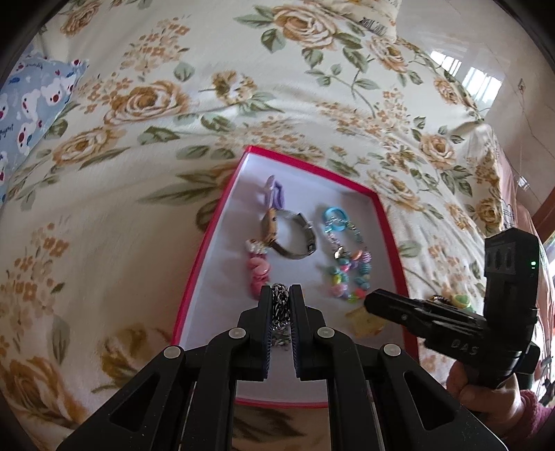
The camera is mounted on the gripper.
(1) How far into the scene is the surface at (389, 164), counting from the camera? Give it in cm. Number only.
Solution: 49.0
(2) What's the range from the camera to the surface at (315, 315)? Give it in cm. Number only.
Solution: 9.4
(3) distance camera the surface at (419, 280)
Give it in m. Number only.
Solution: 0.276
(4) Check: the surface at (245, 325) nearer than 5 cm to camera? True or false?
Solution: False
